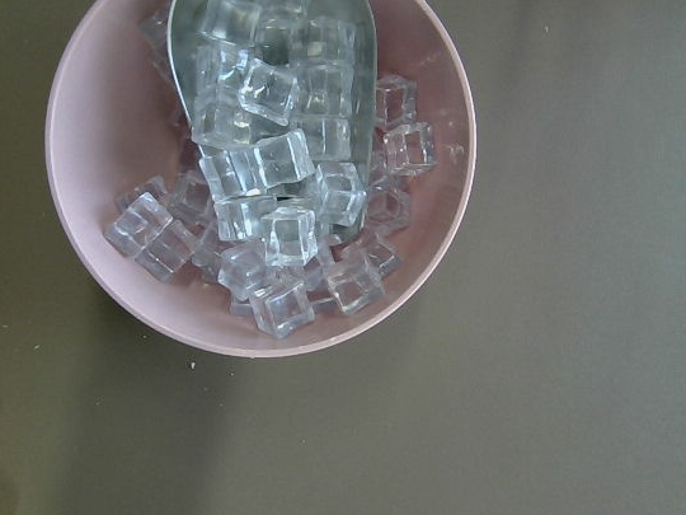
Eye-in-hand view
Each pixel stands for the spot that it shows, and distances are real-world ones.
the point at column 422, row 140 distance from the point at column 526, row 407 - 7.2 inches
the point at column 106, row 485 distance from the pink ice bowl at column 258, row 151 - 9.5 inches
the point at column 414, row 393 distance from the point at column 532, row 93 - 7.9 inches
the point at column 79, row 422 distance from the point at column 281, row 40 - 10.4 inches
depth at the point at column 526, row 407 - 14.7 inches
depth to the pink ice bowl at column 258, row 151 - 10.9 inches
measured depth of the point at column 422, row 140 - 12.3 inches
